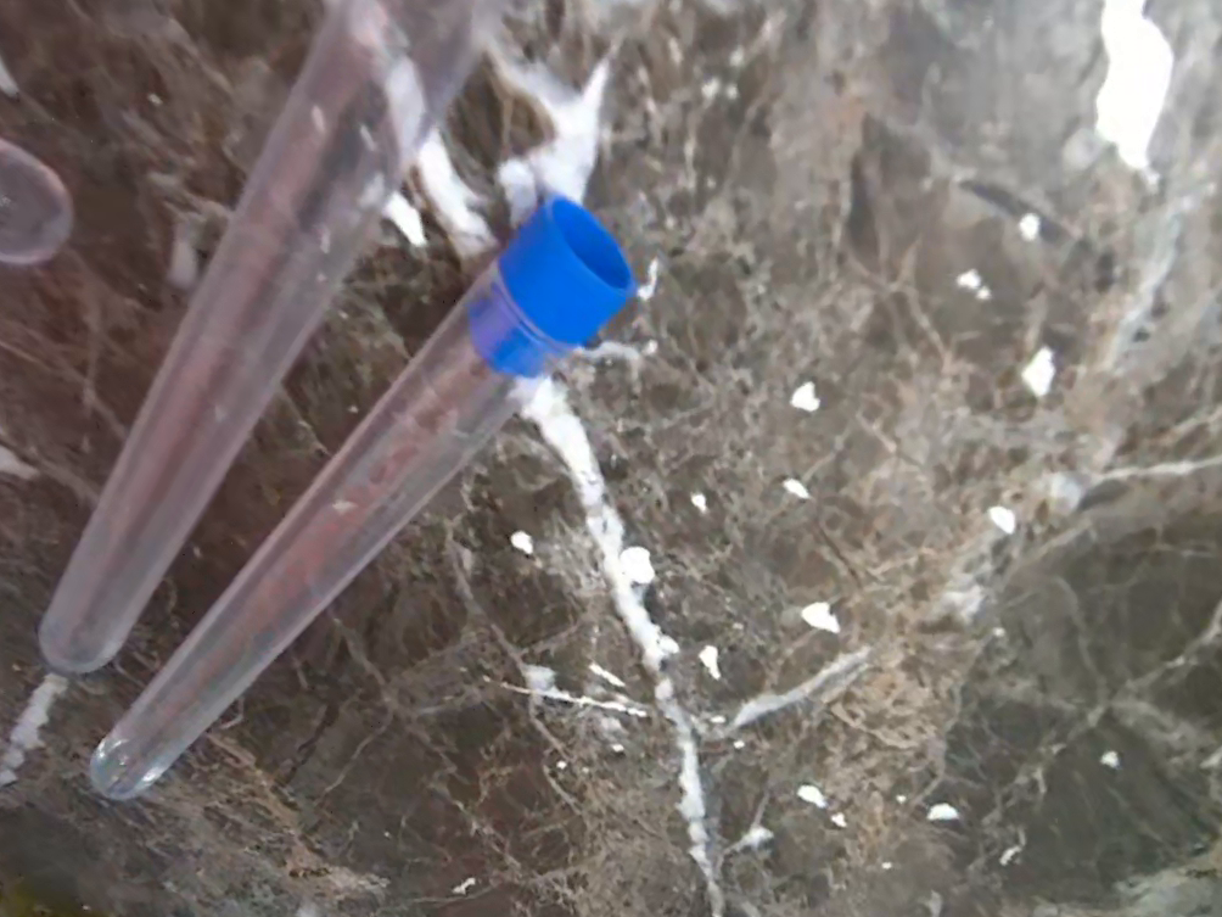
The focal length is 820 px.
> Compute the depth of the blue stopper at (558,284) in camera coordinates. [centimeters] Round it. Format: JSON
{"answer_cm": 11}
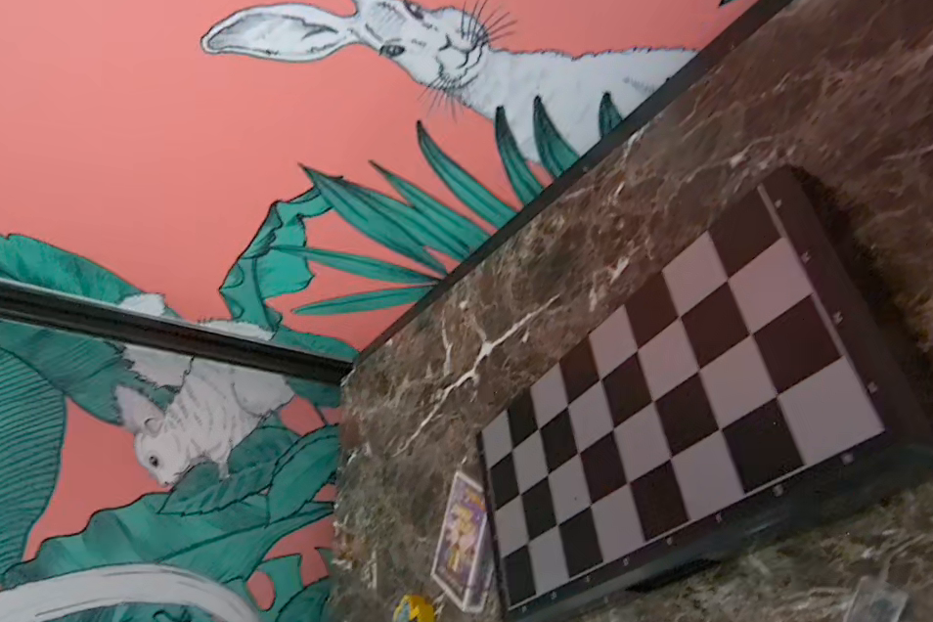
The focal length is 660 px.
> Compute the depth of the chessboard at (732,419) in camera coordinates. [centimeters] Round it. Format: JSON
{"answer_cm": 32}
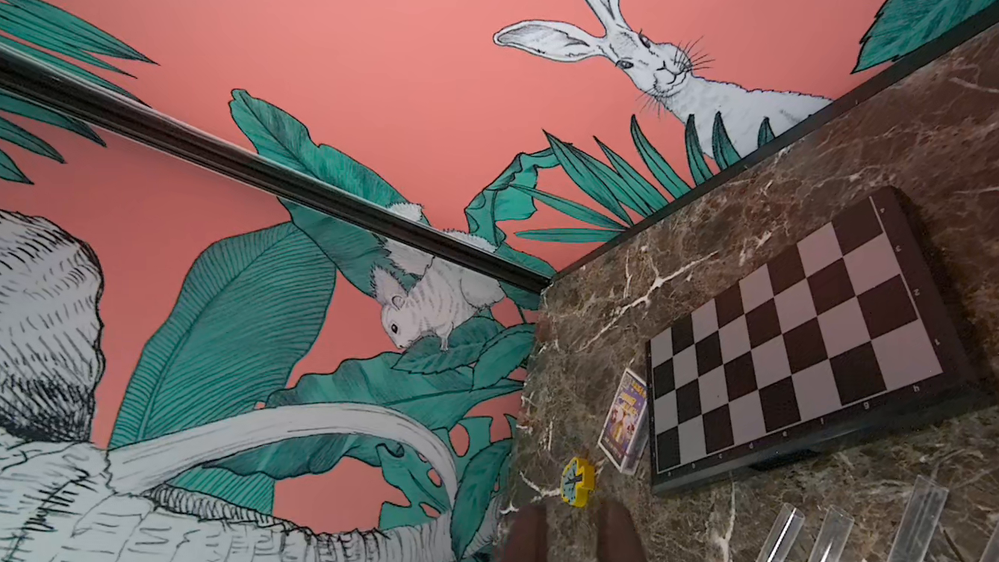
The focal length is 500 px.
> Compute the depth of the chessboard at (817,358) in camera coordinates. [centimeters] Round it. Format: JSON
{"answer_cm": 36}
